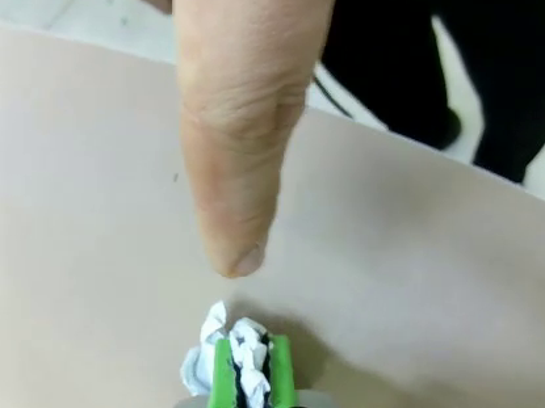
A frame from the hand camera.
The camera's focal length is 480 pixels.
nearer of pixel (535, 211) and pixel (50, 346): pixel (535, 211)
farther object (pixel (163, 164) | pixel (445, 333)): pixel (163, 164)
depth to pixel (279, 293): 172 millimeters
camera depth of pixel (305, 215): 173 millimeters
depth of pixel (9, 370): 218 millimeters
